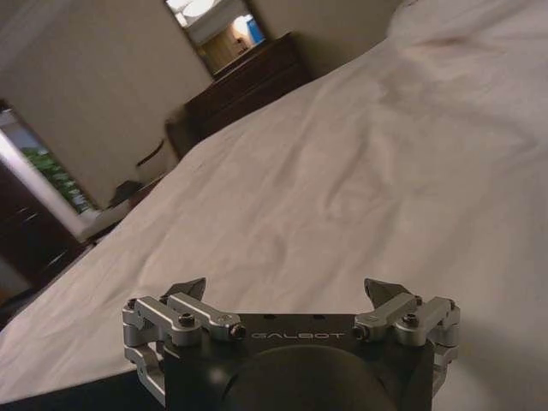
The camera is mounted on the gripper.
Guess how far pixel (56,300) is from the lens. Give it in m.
0.683 meters

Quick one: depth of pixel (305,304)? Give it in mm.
269 millimeters

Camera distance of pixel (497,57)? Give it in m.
0.464 meters

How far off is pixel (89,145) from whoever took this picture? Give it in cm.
391.7 centimeters

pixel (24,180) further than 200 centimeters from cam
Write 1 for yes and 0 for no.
1

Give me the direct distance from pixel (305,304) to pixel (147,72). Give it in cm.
368.9 centimeters

